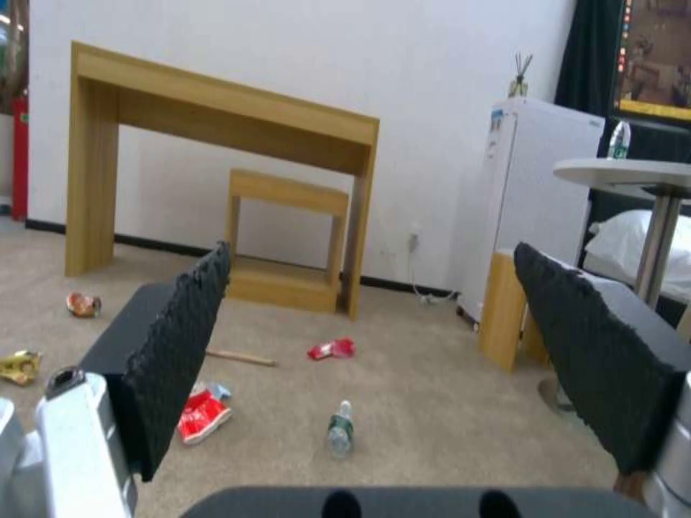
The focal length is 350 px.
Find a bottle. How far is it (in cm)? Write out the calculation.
Pixel: (340, 430)
Edges: (340, 403), (340, 455)
Apparent size = 455 - 403 = 52 px
Physical size ~ 13.8 cm
Depth = focal length * physical size / apparent size = 350 * 13.8 / 52 = 92.9 cm
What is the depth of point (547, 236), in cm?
191.0
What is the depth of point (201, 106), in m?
1.618
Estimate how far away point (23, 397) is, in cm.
84.1
